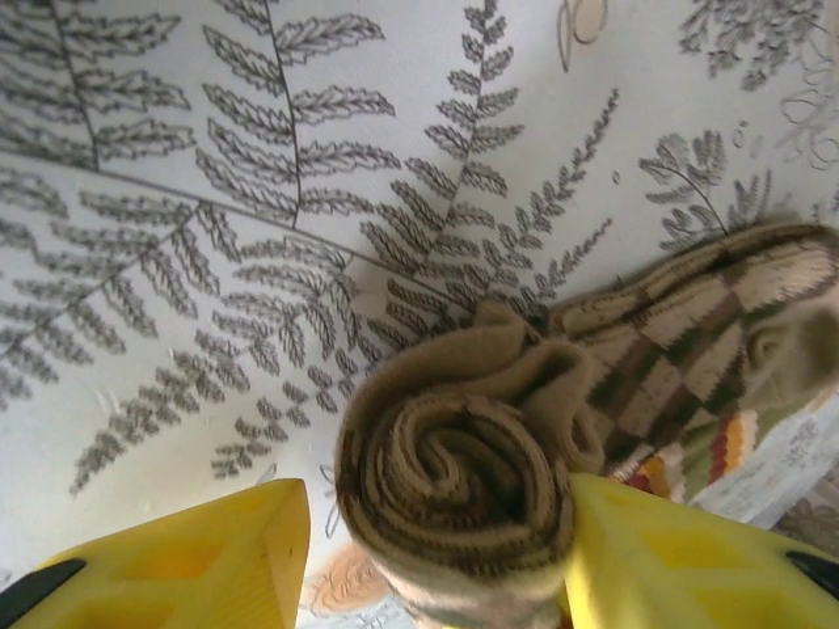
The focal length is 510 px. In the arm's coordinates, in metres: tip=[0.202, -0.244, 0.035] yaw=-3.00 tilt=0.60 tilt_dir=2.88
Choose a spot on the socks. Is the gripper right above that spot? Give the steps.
Socks: pixel (459, 486)
Going straight down, the gripper lands at: (376, 422)
Gap right in the image: about 0.001 m
Gap up in the image: about 0.010 m, ignoring height (the point only appears below the landing spot because of the viewpoint)
Image right, in the arm's axes = (cos(yaw), sin(yaw)) = (cos(-3.00), sin(-3.00)) = (-0.990, -0.141)
Image up, in the arm's axes = (-sin(yaw), cos(yaw)) = (0.141, -0.990)
Move = gap right * image right + gap up * image up = 0.001 * (-0.990, -0.141) + 0.010 * (0.141, -0.990) = (0.000, -0.010) m
New position = tip + move = (0.202, -0.244) + (0.000, -0.010) = (0.202, -0.254) m
Length of the move = sqrt(0.000^2 + (-0.010)^2) = 0.010 m
Lined up (within 0.02 m)? 0.010 < 0.02, so yes
